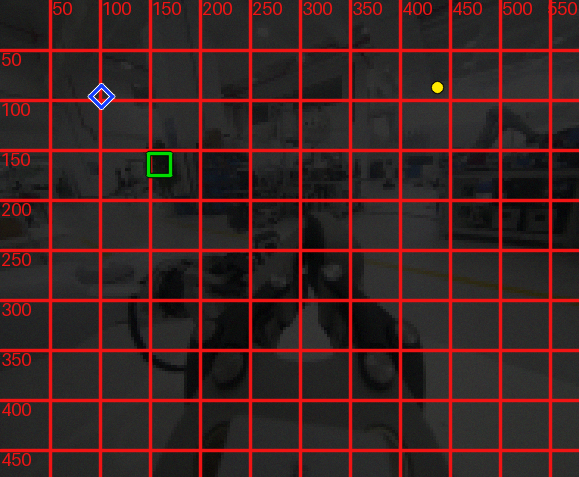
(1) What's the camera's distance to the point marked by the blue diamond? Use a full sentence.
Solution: In camera coordinates, the point marked by the blue diamond has a depth of 5.70 m.
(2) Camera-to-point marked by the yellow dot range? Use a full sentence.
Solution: Measured from the camera, the point marked by the yellow dot is 6.12 m away.
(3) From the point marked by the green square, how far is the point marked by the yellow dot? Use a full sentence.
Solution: The estimated distance from the point marked by the yellow dot to the point marked by the green square is 7.83 m.
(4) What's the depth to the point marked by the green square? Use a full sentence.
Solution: Seen from the camera, the point marked by the green square lies at a depth of 4.14 m.
